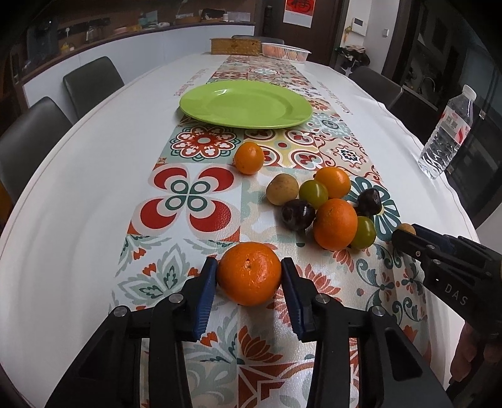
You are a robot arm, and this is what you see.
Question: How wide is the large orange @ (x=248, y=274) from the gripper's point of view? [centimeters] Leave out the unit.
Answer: 3.6

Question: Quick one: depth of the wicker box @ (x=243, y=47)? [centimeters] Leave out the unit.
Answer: 70.6

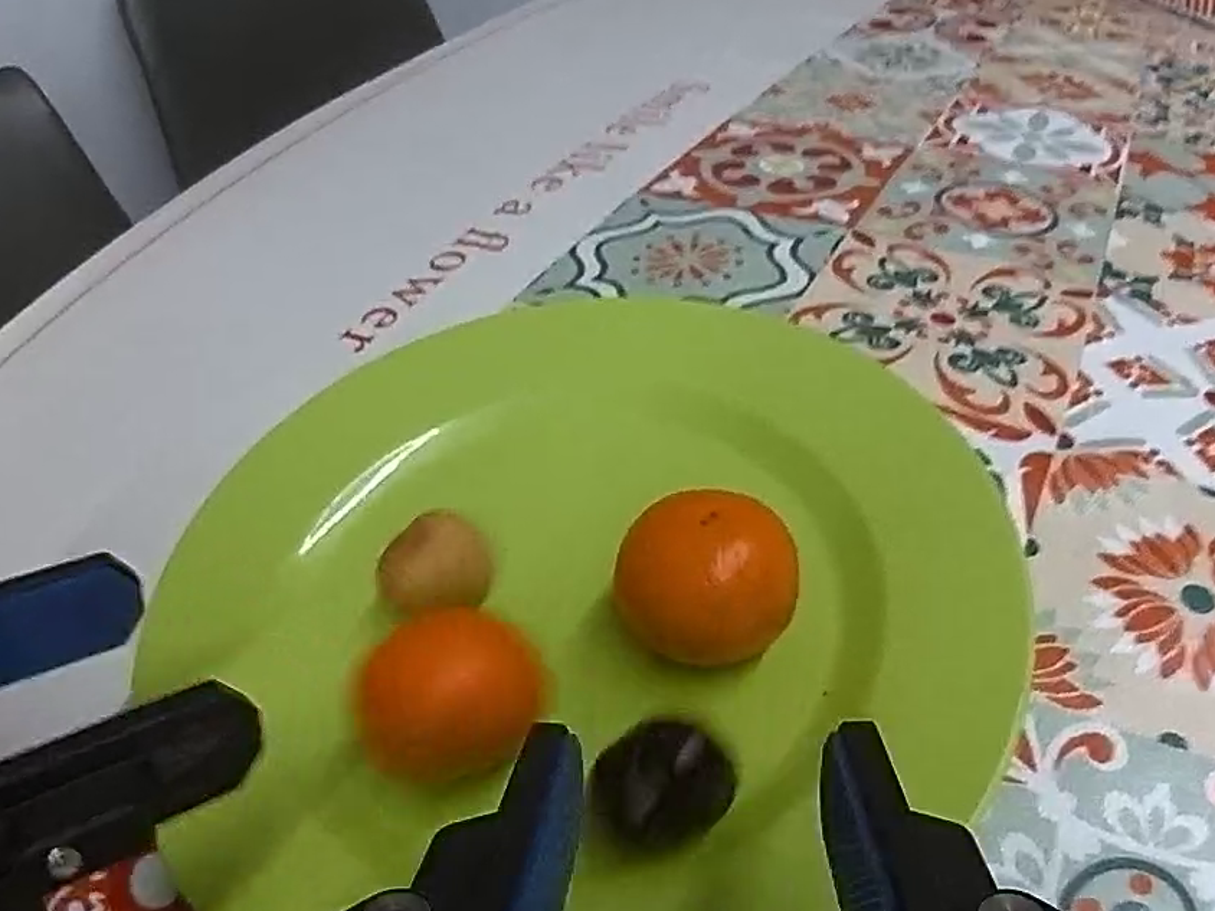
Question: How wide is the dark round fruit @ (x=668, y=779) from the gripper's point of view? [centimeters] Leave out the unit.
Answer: 2.6

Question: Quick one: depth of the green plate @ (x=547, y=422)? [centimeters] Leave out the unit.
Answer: 25.7

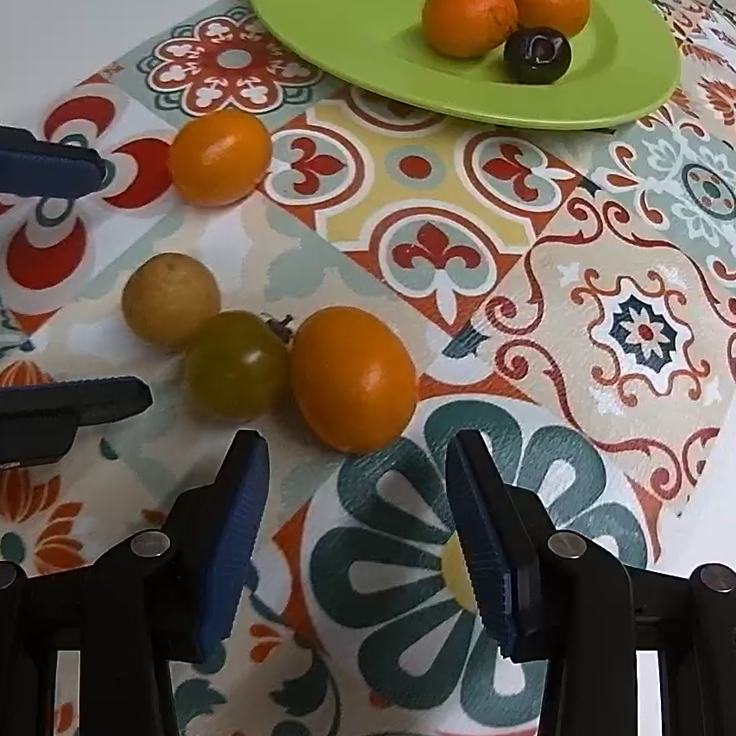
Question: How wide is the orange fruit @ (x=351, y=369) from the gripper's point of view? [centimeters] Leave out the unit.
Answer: 2.9

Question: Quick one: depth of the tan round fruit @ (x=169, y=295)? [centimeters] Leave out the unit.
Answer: 13.2

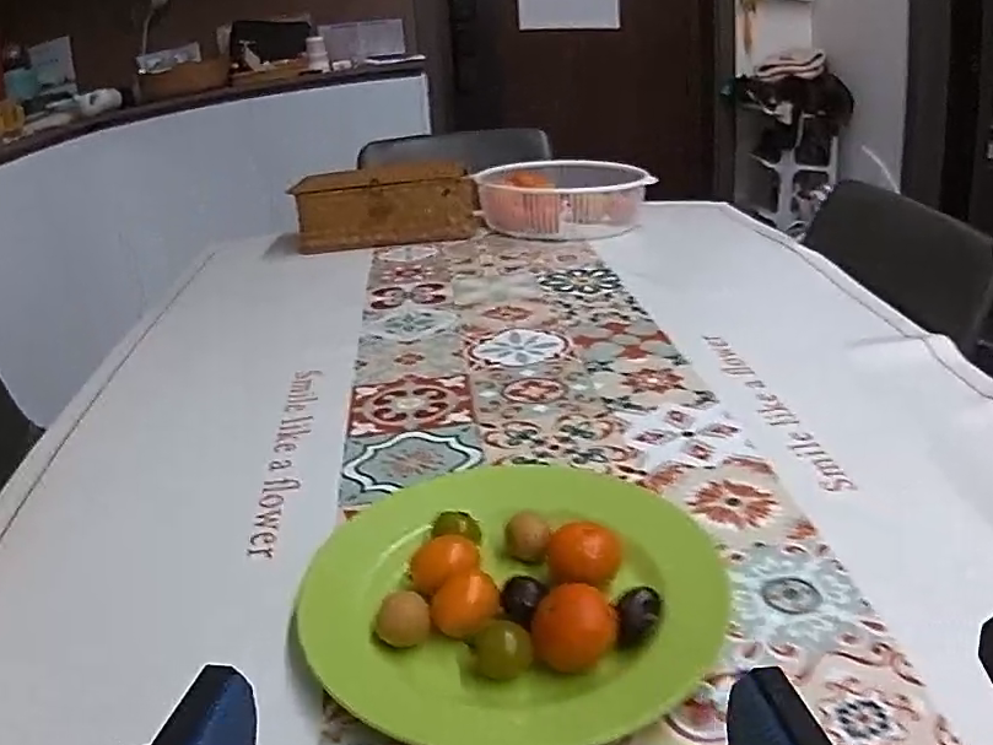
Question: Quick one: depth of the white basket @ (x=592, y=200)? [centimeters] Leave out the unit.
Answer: 98.4

